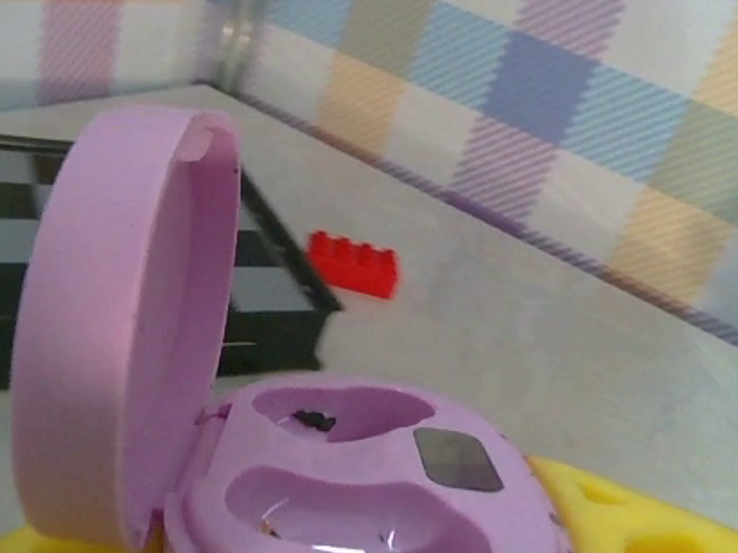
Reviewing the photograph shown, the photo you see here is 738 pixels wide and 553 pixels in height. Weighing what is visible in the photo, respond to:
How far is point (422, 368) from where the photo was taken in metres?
0.42

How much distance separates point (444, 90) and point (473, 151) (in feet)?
0.23

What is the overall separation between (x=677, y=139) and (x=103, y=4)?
53.7 cm

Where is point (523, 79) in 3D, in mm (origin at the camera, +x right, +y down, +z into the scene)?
(152, -194, 687)

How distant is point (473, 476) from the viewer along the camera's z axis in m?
0.08

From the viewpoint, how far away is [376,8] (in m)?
0.73

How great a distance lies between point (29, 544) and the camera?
0.07 meters

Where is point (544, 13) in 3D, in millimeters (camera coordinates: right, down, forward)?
(167, -250, 658)

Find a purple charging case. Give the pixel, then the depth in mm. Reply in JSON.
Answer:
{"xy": [370, 512], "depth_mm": 71}

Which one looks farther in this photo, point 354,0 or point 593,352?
point 354,0

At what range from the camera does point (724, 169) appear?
635 millimetres

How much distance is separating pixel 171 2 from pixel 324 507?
71.8 centimetres

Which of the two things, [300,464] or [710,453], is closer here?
[300,464]

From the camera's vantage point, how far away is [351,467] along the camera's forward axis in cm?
7.5

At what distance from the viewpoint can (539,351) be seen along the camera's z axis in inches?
19.10

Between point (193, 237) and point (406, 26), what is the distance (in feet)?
2.24

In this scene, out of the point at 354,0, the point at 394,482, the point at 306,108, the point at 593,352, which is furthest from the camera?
the point at 306,108

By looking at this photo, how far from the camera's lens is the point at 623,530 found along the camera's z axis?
0.228ft

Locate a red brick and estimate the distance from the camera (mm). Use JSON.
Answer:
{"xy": [354, 264], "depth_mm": 470}
